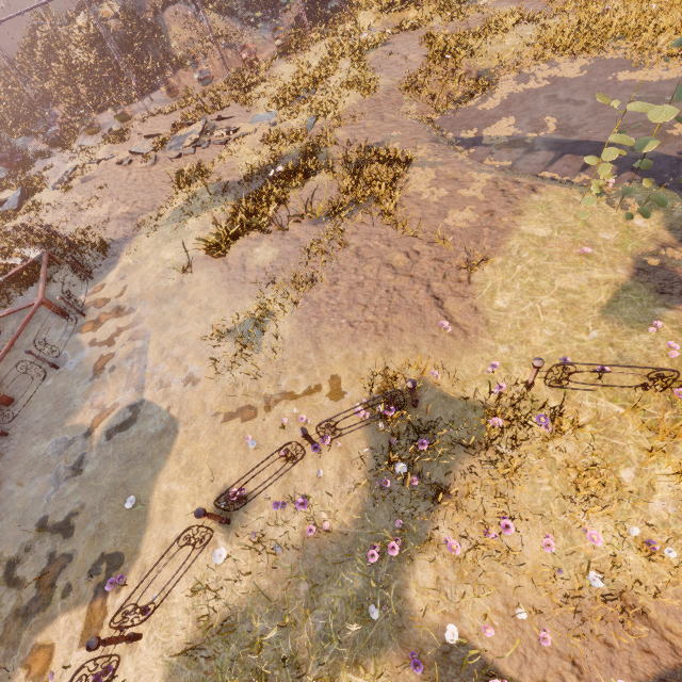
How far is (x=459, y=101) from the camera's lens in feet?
45.1

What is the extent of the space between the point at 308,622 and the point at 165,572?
8.68ft

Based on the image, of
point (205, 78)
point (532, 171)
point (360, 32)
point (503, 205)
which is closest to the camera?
point (503, 205)

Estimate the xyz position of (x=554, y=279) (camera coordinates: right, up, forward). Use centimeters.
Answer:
(451, 129, 720)

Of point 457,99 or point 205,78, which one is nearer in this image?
point 457,99

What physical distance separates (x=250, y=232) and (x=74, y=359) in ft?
21.1

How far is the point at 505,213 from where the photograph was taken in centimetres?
877

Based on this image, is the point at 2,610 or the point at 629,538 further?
the point at 2,610

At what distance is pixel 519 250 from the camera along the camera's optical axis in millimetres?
7898

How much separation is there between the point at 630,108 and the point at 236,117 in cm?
1802

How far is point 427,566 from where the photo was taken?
510 centimetres

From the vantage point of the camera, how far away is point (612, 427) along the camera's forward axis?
520 centimetres

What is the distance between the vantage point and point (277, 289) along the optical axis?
925 centimetres

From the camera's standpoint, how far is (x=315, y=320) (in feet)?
27.5

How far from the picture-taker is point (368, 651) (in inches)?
189

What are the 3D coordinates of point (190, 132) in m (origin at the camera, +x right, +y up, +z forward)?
(-8.09, 11.18, 18.30)

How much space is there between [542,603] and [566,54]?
61.2 ft

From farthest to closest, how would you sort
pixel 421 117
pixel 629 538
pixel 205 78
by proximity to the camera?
pixel 205 78 → pixel 421 117 → pixel 629 538

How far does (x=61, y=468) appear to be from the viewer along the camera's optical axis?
775 centimetres

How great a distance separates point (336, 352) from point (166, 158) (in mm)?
16426

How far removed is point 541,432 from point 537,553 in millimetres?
1770

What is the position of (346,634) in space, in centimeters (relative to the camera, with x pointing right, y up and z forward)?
(8, -425, 494)

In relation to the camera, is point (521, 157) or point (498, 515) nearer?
point (498, 515)
